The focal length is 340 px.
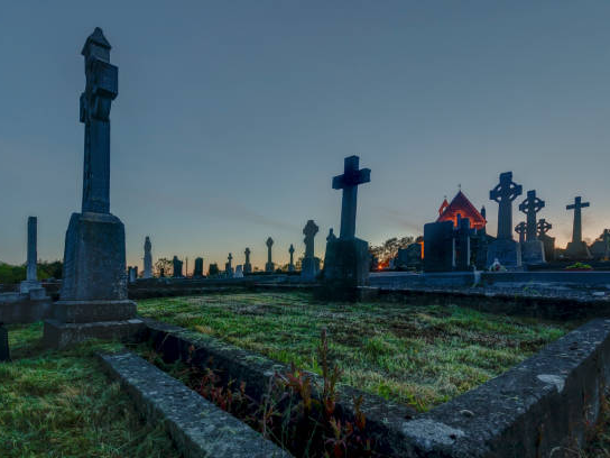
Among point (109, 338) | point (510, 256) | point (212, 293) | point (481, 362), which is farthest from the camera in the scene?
point (510, 256)

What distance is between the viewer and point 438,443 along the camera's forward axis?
1031mm

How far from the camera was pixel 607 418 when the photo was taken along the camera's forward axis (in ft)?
6.99

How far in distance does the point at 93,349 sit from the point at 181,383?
1.53 m

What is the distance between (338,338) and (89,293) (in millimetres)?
2634

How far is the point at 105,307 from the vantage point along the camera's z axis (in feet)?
11.8

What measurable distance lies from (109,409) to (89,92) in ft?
12.7

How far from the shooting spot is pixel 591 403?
2.02 m

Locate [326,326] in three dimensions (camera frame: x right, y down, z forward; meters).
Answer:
(0.24, 1.04, 3.58)

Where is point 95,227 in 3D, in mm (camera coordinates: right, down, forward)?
(-2240, -14, 3716)

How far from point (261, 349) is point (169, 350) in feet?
3.20

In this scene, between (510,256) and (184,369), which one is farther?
(510,256)

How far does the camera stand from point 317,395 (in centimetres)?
151

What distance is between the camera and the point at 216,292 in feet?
28.9

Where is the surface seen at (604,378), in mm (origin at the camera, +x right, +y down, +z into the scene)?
(2250, 1124, 2407)

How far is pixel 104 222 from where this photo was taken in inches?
149

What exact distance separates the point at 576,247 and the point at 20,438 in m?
33.0

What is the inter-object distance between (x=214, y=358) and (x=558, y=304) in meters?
4.05

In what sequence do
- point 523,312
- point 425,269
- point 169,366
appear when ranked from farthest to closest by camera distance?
point 425,269 > point 523,312 > point 169,366

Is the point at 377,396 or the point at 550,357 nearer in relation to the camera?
the point at 377,396

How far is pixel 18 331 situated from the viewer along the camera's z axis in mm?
4728

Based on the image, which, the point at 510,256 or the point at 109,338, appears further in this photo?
the point at 510,256

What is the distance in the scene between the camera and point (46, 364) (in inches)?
105
